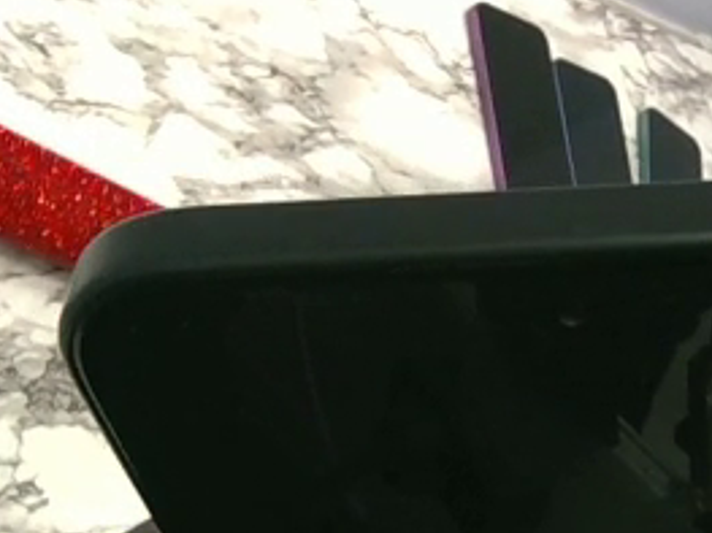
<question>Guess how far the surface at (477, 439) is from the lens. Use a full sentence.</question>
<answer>The estimated depth of the surface at (477, 439) from the camera is 104 millimeters.</answer>
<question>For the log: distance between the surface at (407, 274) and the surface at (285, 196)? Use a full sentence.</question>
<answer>The real-world distance between the surface at (407, 274) and the surface at (285, 196) is approximately 459 millimeters.</answer>
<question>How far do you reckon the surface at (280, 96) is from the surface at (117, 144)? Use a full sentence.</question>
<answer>distance from the surface at (280, 96) to the surface at (117, 144) is roughly 104 millimeters</answer>
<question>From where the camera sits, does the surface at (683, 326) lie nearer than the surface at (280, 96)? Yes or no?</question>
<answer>yes</answer>
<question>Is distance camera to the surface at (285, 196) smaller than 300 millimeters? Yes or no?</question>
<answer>no</answer>
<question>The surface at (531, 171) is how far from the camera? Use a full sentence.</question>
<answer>Along the camera's viewing axis, the surface at (531, 171) is 675 millimeters out.</answer>
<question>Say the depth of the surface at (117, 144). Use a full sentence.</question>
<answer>The surface at (117, 144) has a depth from the camera of 492 millimeters.</answer>
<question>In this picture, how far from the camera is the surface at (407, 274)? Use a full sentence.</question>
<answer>The distance between the lens and the surface at (407, 274) is 89 millimeters.</answer>
